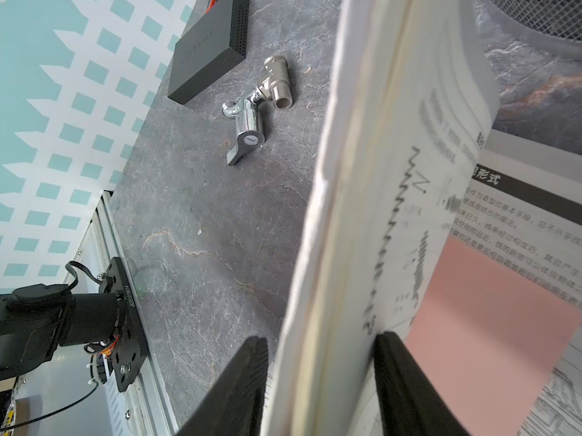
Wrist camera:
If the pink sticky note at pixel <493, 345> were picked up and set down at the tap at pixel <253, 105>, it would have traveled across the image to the left.
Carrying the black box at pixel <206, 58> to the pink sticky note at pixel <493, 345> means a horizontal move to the right in the frame.
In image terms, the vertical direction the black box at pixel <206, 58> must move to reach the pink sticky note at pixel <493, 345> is down.
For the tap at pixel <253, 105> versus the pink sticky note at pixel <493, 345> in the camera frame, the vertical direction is up.
